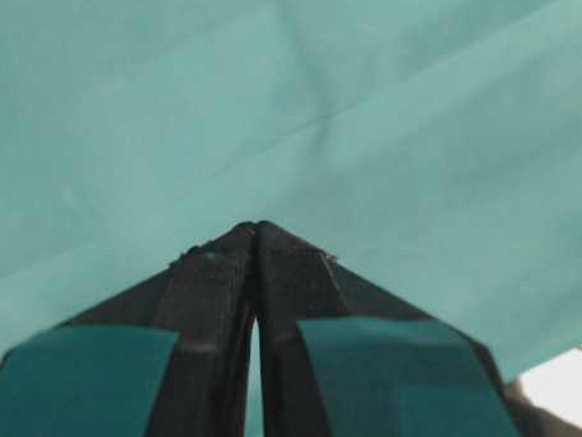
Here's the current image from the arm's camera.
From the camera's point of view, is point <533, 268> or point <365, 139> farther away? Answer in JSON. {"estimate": "point <533, 268>"}
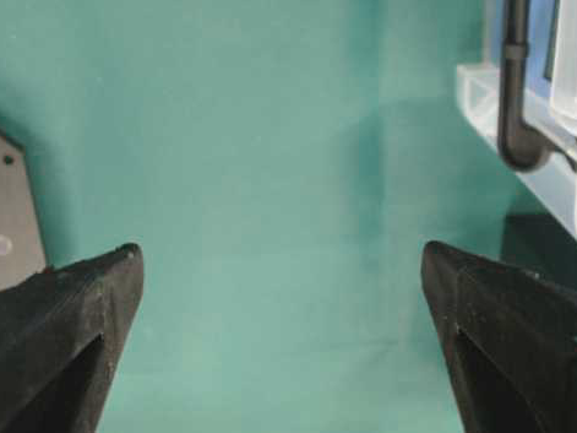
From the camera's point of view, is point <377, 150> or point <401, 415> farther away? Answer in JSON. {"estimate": "point <401, 415>"}
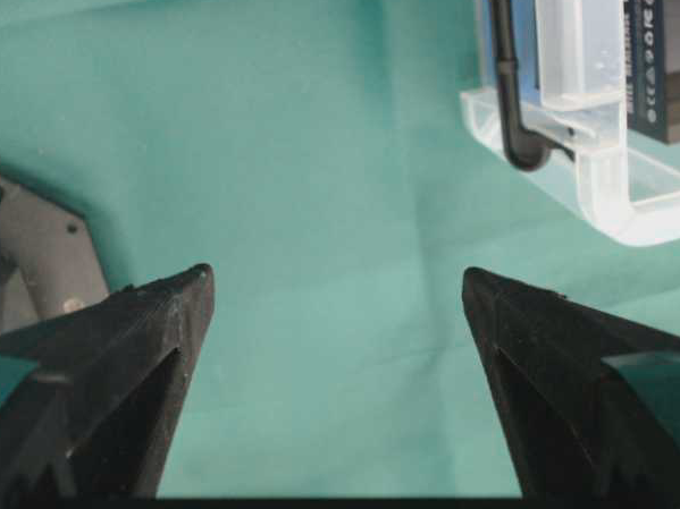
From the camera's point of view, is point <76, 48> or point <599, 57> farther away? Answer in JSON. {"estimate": "point <76, 48>"}
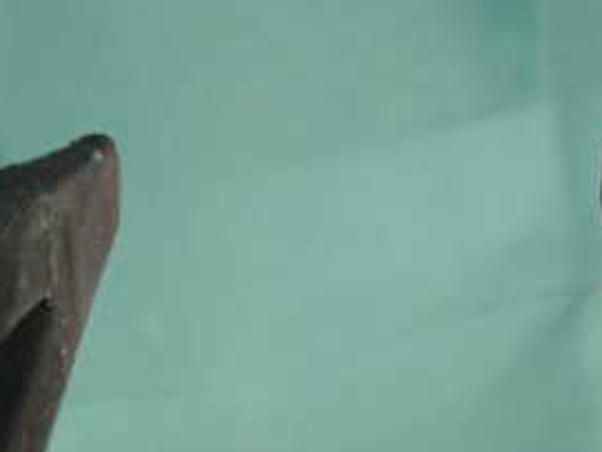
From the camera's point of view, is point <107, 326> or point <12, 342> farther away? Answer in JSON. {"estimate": "point <107, 326>"}
